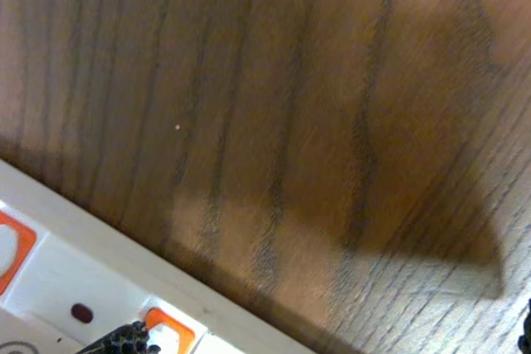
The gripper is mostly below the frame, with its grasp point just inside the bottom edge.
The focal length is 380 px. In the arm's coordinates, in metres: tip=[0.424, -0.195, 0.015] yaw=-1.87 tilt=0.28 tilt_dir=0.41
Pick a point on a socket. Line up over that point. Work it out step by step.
Socket: at (56, 316)
Going straight down, the gripper lands at: (333, 305)
Gap right in the image ≈ -0.075 m
Gap up in the image ≈ 0.002 m
Image right, in the arm's axes = (cos(yaw), sin(yaw)) = (cos(-1.87), sin(-1.87)) = (-0.295, -0.956)
Image up, in the arm's axes = (-sin(yaw), cos(yaw)) = (0.956, -0.295)
Move = gap right × image right + gap up × image up = -0.075 × (-0.295, -0.956) + 0.002 × (0.956, -0.295) = (0.024, 0.071) m
New position = tip + move = (0.424, -0.195) + (0.024, 0.071) = (0.448, -0.124) m
Distance to move = √(0.024² + 0.071²) = 0.075 m
Lined up to begin with (within 0.02 m)? 0.075 ≥ 0.02, so no
